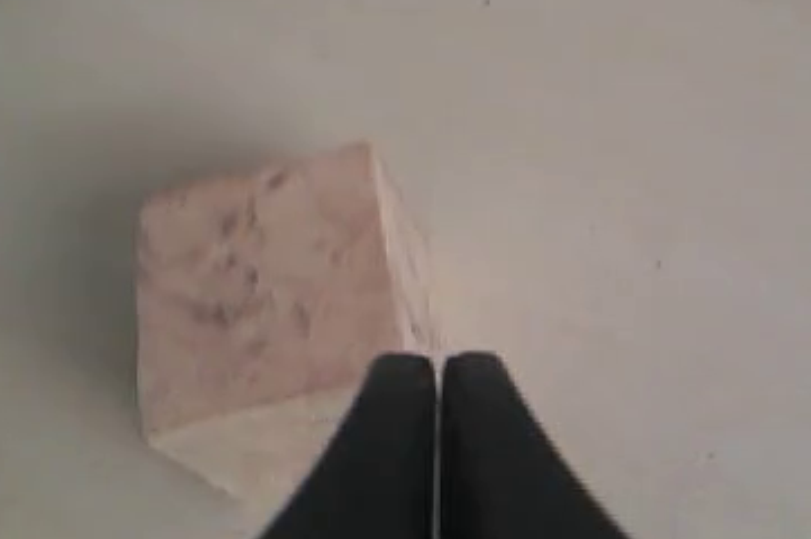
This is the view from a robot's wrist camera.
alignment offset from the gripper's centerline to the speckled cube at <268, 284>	left 4.4 centimetres, down 7.8 centimetres
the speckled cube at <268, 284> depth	31.1 centimetres
